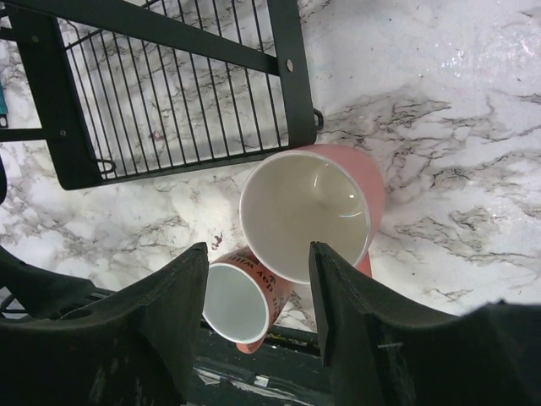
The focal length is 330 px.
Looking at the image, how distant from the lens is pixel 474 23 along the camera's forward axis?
215mm

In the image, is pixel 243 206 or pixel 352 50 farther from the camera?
pixel 352 50

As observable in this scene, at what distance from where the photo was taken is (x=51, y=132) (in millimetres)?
347

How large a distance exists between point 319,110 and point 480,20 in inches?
4.80

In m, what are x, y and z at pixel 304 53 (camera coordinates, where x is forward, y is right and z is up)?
(0.248, 0.024, 0.114)

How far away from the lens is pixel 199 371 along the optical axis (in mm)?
429

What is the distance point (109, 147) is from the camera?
406mm

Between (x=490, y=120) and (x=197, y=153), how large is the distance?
0.257 m

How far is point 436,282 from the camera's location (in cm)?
26.7

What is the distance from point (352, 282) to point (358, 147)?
19.4 cm

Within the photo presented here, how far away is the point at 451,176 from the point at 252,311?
185 mm

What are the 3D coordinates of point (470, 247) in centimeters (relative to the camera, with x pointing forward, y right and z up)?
(24.9, 15.0, -3.2)

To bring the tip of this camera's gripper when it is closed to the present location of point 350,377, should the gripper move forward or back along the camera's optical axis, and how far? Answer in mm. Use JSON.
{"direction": "back", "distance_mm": 77}

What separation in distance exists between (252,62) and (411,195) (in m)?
0.158

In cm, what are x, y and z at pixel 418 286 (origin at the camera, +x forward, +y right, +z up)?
(27.5, 12.1, -6.7)

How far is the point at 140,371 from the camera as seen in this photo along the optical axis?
7.1 centimetres

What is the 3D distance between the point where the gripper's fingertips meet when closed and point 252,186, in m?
0.065

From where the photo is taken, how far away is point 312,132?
10.19 inches

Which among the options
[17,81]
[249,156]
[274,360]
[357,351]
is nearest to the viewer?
[357,351]

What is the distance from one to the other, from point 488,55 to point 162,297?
0.812 ft

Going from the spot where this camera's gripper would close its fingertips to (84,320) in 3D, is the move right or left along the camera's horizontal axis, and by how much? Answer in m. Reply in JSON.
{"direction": "left", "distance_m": 0.032}

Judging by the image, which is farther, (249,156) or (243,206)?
(249,156)

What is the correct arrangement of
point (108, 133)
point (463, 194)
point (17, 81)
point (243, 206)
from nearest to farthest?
point (243, 206) → point (463, 194) → point (108, 133) → point (17, 81)

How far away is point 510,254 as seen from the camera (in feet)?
0.782

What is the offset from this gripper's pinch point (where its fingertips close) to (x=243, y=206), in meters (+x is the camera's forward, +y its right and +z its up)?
(0.060, -0.013, 0.019)

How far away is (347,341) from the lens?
0.073m

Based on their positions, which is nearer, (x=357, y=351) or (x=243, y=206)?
(x=357, y=351)
